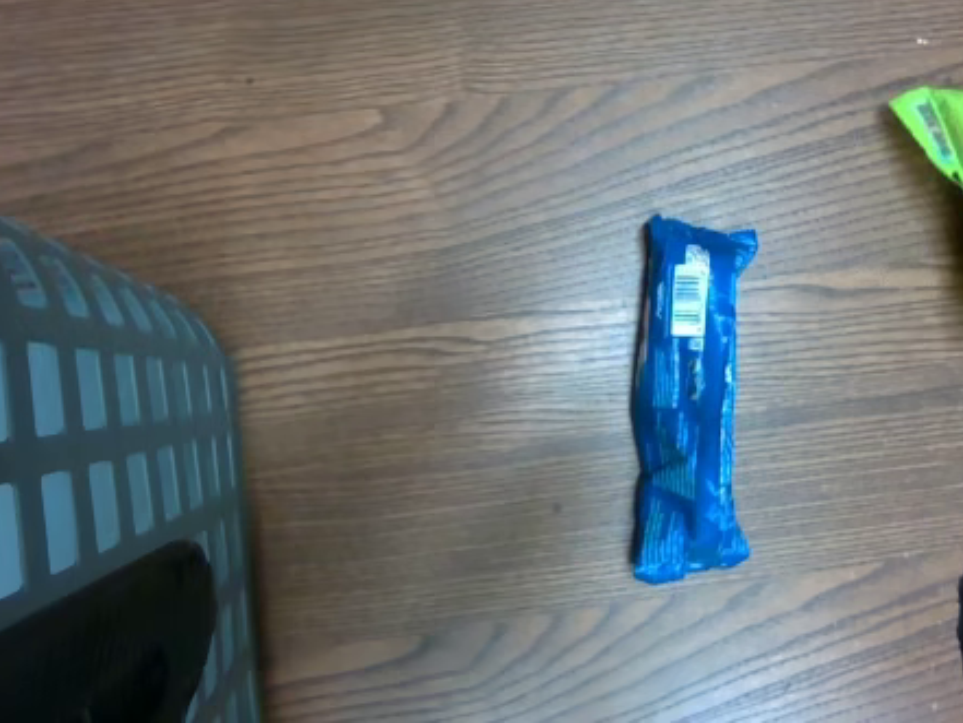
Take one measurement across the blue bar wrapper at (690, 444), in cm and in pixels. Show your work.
Actual size ≈ 18.1 cm
Opposite edges: (687, 572), (697, 227)
Size in the image = √((697 - 687)² + (572 - 227)²) = 345 px
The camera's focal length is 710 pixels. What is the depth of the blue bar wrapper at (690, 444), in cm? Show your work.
Depth = focal length × actual size / size in the image = 710 × 18.1 / 345 = 37.2 cm
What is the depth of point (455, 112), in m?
0.395
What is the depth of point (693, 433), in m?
0.365
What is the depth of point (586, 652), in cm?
38.2
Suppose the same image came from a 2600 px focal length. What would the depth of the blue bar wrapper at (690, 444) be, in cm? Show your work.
Depth = focal length × actual size / size in the image = 2600 × 18.1 / 345 = 136.4 cm
